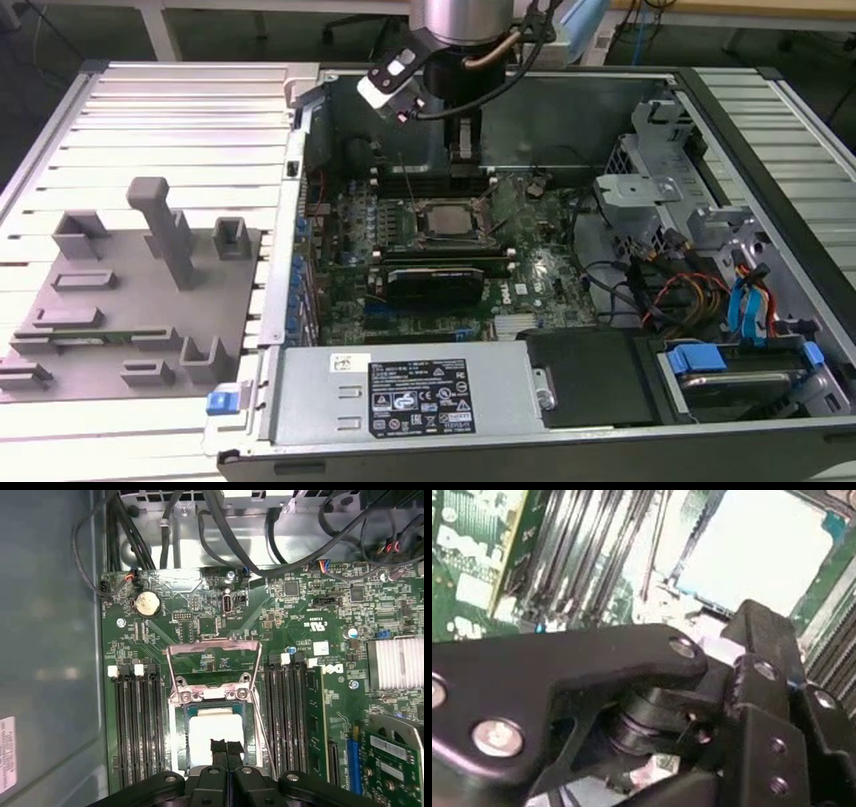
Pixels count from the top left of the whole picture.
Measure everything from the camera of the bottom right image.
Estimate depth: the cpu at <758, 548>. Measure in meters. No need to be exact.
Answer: 0.20 meters
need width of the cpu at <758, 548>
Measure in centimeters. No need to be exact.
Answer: 4 centimeters
